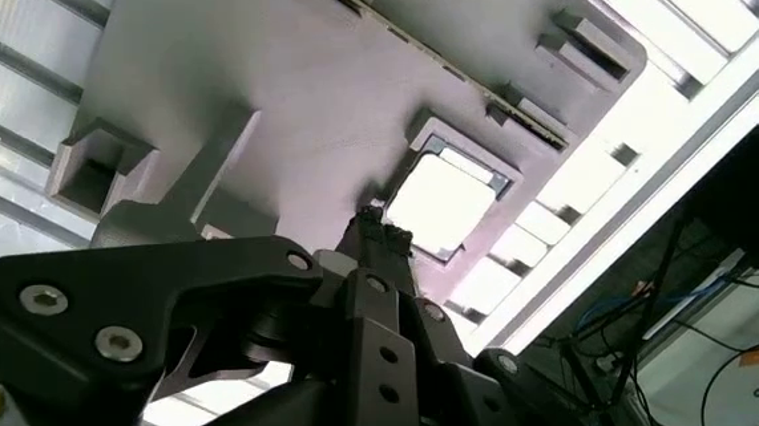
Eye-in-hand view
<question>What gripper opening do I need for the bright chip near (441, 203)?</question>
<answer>4.2 cm</answer>
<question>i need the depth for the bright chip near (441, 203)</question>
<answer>26.0 cm</answer>
